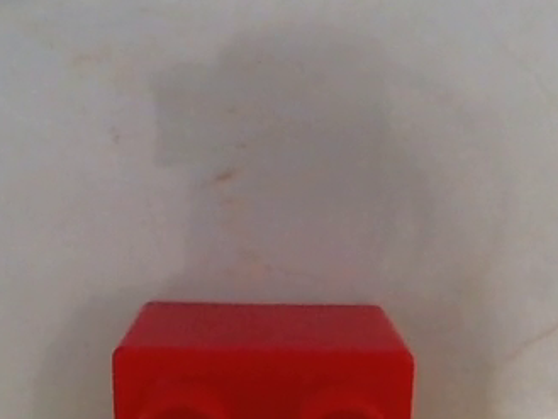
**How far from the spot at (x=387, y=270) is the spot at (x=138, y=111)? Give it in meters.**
Straight line: 0.037 m.

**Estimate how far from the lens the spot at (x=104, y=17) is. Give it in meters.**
Its depth is about 0.081 m.

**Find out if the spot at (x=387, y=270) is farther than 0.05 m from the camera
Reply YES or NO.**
YES

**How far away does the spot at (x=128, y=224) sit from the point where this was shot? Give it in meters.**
0.083 m or so.

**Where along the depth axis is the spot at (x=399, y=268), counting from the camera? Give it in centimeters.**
The spot at (x=399, y=268) sits about 8.5 cm away.

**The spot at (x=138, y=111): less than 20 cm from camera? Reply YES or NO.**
YES

